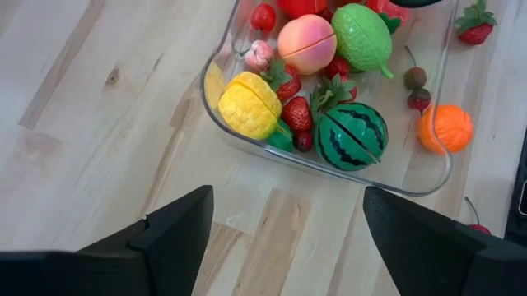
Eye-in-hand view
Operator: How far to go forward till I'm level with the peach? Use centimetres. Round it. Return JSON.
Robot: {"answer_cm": 15}
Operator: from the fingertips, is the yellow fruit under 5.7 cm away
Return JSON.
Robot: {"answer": false}
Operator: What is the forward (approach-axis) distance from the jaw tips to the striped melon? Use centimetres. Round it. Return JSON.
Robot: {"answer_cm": 11}
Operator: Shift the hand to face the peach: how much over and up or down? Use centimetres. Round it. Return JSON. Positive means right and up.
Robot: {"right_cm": 2, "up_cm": 6}
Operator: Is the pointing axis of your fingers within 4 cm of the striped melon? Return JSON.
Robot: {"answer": false}
